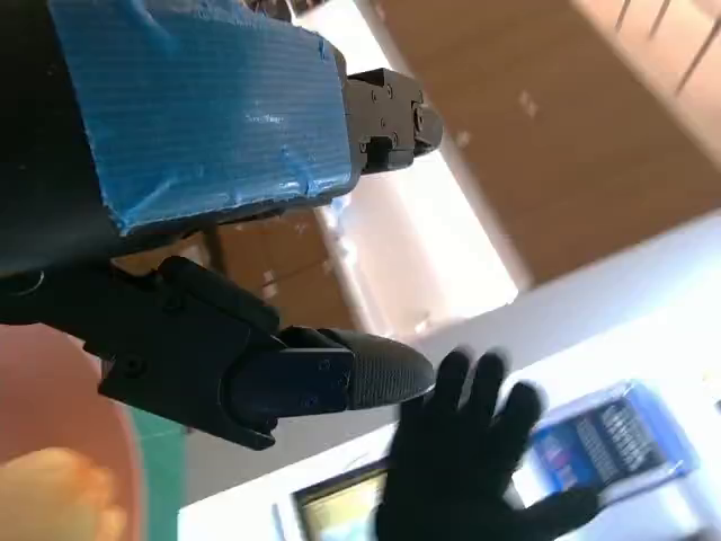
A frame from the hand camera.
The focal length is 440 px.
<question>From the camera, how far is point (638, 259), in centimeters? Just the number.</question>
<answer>95</answer>
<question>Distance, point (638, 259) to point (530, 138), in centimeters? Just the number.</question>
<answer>105</answer>
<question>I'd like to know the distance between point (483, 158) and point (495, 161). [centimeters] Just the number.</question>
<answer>5</answer>
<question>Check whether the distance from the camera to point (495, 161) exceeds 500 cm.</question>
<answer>No.</answer>
